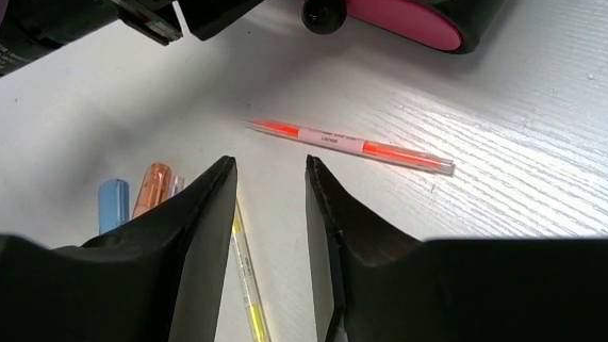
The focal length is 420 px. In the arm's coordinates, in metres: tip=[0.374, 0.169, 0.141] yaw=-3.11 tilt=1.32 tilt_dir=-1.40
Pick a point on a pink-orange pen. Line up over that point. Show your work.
Pink-orange pen: pixel (388, 153)
Spot straight below the gripper: (376, 220)
Offset right in the picture ≈ 0.013 m
Offset up in the picture ≈ 0.038 m
Picture right, in the arm's axes = (cos(yaw), sin(yaw)) = (cos(-3.11), sin(-3.11)) = (-1.000, -0.032)
Picture up, in the arm's axes = (-sin(yaw), cos(yaw)) = (0.032, -1.000)
Move = offset right * picture right + offset up * picture up = 0.013 * (-1.000, -0.032) + 0.038 * (0.032, -1.000) = (-0.012, -0.038) m
Goal = tip + move = (0.374, 0.169) + (-0.012, -0.038) = (0.362, 0.131) m
Length of the move = sqrt((-0.012)^2 + (-0.038)^2) = 0.040 m
Lined up already (within 0.02 m)? 0.040 >= 0.02, so no
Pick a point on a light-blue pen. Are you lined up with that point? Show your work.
Light-blue pen: pixel (113, 193)
Spot straight below the gripper: (376, 220)
Offset right in the picture ≈ -0.224 m
Offset up in the picture ≈ 0.037 m
Picture right, in the arm's axes = (cos(yaw), sin(yaw)) = (cos(-3.11), sin(-3.11)) = (-1.000, -0.032)
Picture up, in the arm's axes = (-sin(yaw), cos(yaw)) = (0.032, -1.000)
Move = offset right * picture right + offset up * picture up = -0.224 * (-1.000, -0.032) + 0.037 * (0.032, -1.000) = (0.225, -0.030) m
Goal = tip + move = (0.374, 0.169) + (0.225, -0.030) = (0.599, 0.139) m
Length of the move = sqrt(0.225^2 + (-0.030)^2) = 0.227 m
Lined up (within 0.02 m)? 0.227 >= 0.02, so no
